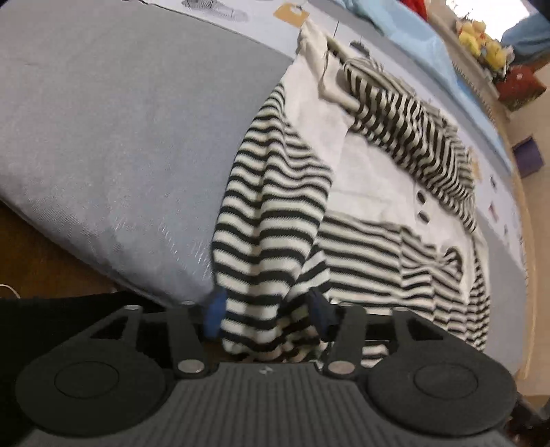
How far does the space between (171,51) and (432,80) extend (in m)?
0.794

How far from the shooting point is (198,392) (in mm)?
50

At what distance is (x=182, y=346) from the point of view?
2.70 inches

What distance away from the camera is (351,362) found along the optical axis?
0.061 metres

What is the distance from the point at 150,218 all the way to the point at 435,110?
544 mm

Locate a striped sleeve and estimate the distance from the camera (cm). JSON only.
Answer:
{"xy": [413, 120], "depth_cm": 31.3}

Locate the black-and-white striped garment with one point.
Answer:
(272, 220)

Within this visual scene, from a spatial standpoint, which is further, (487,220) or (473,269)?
(487,220)

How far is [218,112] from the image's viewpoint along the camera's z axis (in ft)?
0.815

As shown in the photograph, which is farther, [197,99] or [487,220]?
[487,220]

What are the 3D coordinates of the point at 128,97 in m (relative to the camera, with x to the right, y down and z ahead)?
(-0.147, -0.140, 0.211)

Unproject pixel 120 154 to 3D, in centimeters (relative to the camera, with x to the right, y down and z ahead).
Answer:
(-13.4, -6.9, 19.5)

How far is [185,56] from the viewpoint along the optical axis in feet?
0.825

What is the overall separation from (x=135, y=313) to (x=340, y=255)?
0.192 m

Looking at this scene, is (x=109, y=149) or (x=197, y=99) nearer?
(x=109, y=149)

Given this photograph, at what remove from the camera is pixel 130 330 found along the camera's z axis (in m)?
0.074

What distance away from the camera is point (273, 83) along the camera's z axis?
292mm

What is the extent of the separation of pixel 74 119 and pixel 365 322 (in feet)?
0.932

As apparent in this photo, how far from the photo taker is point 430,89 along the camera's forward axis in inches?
21.87
